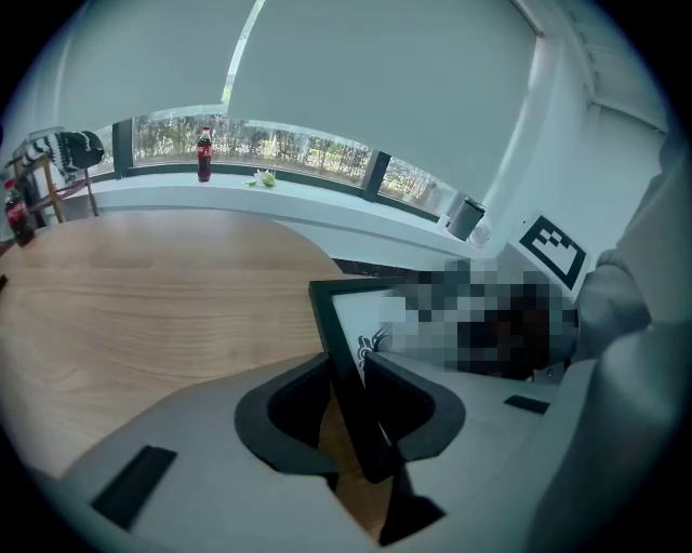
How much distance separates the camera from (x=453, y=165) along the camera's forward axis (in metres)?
0.83

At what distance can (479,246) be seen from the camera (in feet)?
3.86

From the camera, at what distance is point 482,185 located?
938mm

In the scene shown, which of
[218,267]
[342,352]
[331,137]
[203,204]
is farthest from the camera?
[331,137]

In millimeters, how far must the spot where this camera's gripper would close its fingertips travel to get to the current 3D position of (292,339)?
52

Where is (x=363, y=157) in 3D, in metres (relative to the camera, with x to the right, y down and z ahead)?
(0.113, -0.736, 0.880)

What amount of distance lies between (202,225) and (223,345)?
7.69 inches

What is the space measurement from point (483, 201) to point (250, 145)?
170.5cm

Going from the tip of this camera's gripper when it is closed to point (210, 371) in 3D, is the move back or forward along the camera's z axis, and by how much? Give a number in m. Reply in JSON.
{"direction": "back", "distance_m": 0.030}

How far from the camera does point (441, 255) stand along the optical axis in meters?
1.03

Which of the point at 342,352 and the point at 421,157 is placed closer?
the point at 342,352

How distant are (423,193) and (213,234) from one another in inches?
52.07

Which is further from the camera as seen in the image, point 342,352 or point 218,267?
point 218,267

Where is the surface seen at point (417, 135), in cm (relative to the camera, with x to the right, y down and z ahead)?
(40.0, -77.8, 69.6)

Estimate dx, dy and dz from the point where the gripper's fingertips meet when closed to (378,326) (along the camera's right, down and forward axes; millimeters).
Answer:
(19, -11, 18)

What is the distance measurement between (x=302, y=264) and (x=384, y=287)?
0.10 m

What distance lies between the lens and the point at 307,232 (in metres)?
0.76

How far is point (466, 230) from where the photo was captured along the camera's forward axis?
3.410 ft

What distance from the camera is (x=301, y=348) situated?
0.387 feet

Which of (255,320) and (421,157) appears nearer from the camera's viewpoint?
(255,320)

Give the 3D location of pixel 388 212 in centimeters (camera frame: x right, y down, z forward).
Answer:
(25.1, -36.9, 89.8)

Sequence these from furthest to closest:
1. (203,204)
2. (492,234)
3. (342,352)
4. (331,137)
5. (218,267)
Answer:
(492,234)
(331,137)
(203,204)
(218,267)
(342,352)

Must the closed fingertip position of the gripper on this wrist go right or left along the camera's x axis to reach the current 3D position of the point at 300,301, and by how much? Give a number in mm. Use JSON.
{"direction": "left", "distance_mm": 47}

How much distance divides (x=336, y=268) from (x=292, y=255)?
0.06 metres

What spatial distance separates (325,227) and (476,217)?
1.08 metres

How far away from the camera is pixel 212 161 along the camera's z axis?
67.9 centimetres

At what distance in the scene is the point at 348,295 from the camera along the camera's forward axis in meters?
0.14
